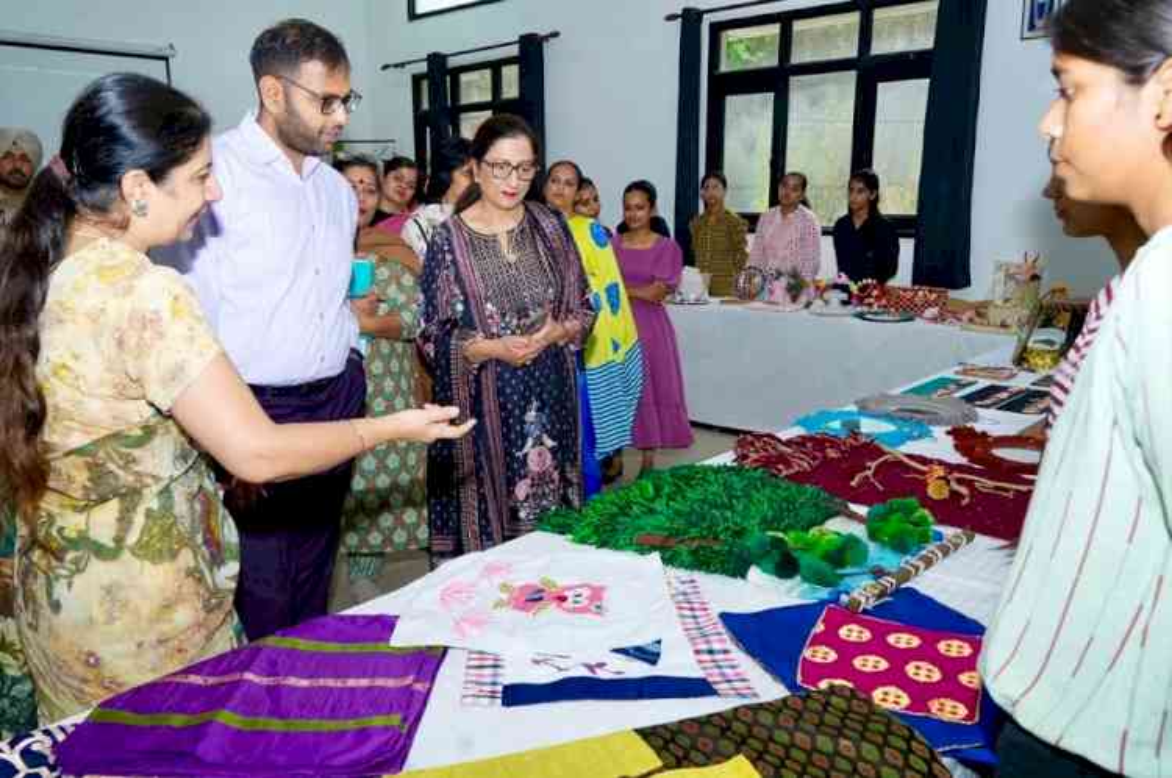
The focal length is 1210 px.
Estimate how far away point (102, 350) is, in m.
1.636
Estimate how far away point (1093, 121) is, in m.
1.257
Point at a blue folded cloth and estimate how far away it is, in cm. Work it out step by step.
Pixel: (902, 608)
Edge pixels: (721, 614), (1002, 714)
Size in the image = sqrt((1002 - 721)^2 + (714 - 614)^2) = 298 px
Physical size ≈ 41.5 cm
Distance from the camera = focal length * physical size / size in the image = 1210 * 41.5 / 298 = 168.5 cm
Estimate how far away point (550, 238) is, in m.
2.946
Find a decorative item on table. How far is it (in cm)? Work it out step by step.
Pixel: (694, 516)
Edge pixels: (538, 525), (847, 506)
Size in the image = sqrt((847 - 538)^2 + (525 - 506)^2) = 310 px
Physical size ≈ 52.3 cm
Distance from the camera = focal length * physical size / size in the image = 1210 * 52.3 / 310 = 204.1 cm
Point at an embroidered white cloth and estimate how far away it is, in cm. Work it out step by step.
Pixel: (541, 603)
Edge pixels: (400, 613), (669, 597)
Size in the image = sqrt((669 - 400)^2 + (613 - 597)^2) = 269 px
Physical size ≈ 39.6 cm
Distance from the camera = focal length * physical size / size in the image = 1210 * 39.6 / 269 = 178.1 cm
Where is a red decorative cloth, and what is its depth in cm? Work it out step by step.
Pixel: (896, 478)
Edge pixels: (736, 441), (1027, 506)
Size in the image = sqrt((1027 - 736)^2 + (506 - 441)^2) = 298 px
Physical size ≈ 56.7 cm
Distance from the camera = focal length * physical size / size in the image = 1210 * 56.7 / 298 = 230.2 cm
